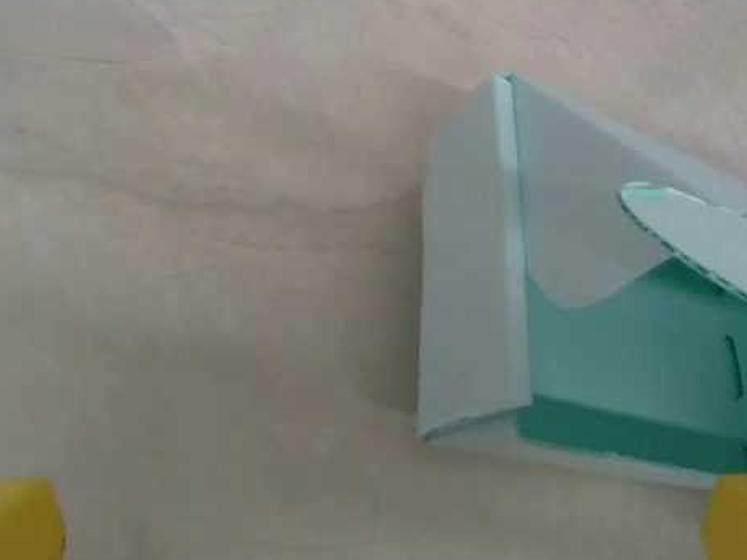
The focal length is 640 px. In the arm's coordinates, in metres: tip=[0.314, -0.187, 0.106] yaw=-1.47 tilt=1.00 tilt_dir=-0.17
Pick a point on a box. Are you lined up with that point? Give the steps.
Box: pixel (583, 342)
Going straight down, the gripper lands at: (248, 556)
Error right in the picture ~ 0.111 m
Error up in the picture ~ 0.071 m
Picture right, in the arm's axes = (cos(yaw), sin(yaw)) = (cos(-1.47), sin(-1.47)) = (0.101, -0.995)
Picture up, in the arm's axes = (-sin(yaw), cos(yaw)) = (0.995, 0.101)
Move = error right * picture right + error up * picture up = 0.111 * (0.101, -0.995) + 0.071 * (0.995, 0.101) = (0.082, -0.103) m
Target = tip + move = (0.314, -0.187) + (0.082, -0.103) = (0.396, -0.290) m
Length of the move = sqrt(0.082**2 + (-0.103)**2) = 0.132 m
Lined up (within 0.02 m)? 0.132 >= 0.02, so no
